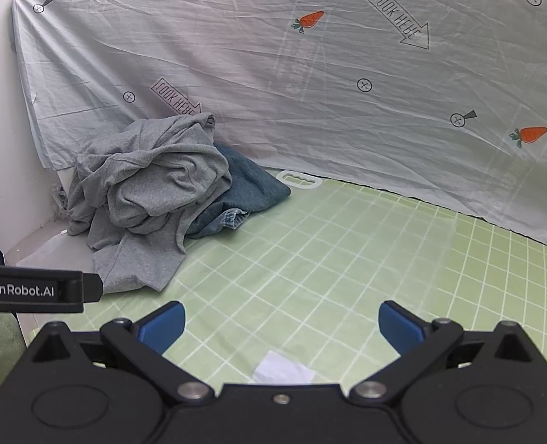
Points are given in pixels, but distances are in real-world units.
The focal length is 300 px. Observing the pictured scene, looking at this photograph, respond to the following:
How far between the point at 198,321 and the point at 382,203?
1.217ft

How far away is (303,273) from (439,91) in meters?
0.39

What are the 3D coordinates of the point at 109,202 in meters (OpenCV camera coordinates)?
(-0.262, -0.033, 0.436)

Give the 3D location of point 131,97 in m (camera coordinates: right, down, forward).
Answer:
(-0.319, -0.279, 0.587)

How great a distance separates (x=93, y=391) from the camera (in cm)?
4.9

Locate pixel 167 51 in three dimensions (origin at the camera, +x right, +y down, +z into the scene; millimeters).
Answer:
(-230, -365, 549)

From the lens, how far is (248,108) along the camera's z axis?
24.79 inches

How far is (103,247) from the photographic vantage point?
0.47m

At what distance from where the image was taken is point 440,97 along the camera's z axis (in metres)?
0.45

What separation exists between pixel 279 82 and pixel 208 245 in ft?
1.20

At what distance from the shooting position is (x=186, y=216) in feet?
1.50

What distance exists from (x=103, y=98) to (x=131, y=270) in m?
0.40

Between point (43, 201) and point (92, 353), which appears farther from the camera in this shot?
point (43, 201)

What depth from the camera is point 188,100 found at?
611 mm

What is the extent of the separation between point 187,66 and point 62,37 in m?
0.30

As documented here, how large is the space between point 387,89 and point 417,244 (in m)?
0.29

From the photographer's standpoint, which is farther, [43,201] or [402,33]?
[43,201]

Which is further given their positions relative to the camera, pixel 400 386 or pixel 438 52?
pixel 438 52

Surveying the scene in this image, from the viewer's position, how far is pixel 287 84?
58.6 centimetres

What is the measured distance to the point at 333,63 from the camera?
0.53 meters

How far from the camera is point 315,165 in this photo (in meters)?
0.63

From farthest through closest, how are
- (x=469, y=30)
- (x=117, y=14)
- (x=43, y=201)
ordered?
(x=43, y=201), (x=117, y=14), (x=469, y=30)

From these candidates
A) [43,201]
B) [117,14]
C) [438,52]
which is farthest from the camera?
[43,201]
